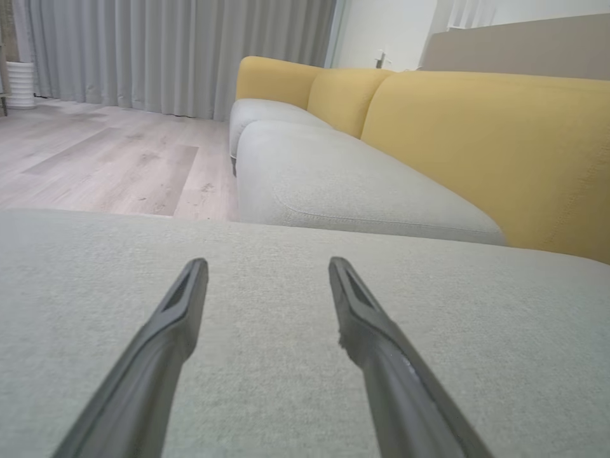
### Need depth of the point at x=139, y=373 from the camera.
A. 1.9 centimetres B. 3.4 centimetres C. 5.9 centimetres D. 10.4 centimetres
C. 5.9 centimetres

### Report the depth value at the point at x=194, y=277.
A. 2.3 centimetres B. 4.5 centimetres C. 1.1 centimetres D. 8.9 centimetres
D. 8.9 centimetres

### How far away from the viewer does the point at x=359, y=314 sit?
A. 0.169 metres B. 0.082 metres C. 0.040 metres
B. 0.082 metres

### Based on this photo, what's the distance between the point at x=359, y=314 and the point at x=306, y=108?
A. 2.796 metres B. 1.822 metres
A. 2.796 metres

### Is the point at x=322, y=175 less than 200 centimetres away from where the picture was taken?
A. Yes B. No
A. Yes

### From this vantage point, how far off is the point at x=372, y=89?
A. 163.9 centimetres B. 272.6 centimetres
A. 163.9 centimetres

